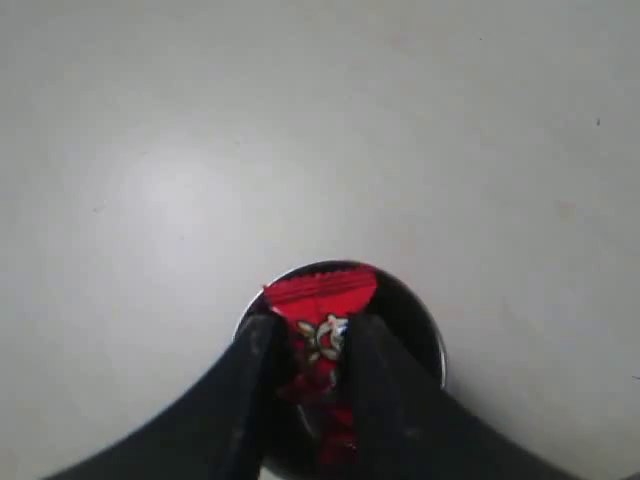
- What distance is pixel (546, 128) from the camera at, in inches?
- Roughly 10.5 inches.
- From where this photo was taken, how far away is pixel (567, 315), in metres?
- Roughly 0.222 metres.
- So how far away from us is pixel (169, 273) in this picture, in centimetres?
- Roughly 26.5 centimetres.
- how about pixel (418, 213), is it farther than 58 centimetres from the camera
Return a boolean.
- False
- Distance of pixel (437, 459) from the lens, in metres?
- Roughly 0.064 metres.
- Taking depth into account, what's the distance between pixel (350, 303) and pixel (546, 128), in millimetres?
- Roughly 201 millimetres.
